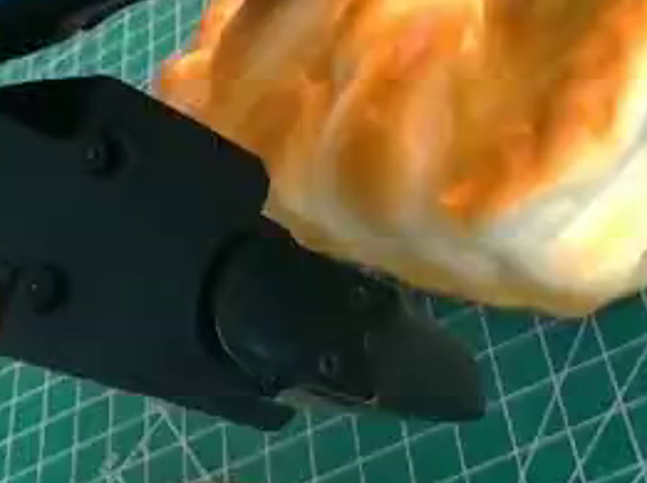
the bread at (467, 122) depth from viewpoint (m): 0.14
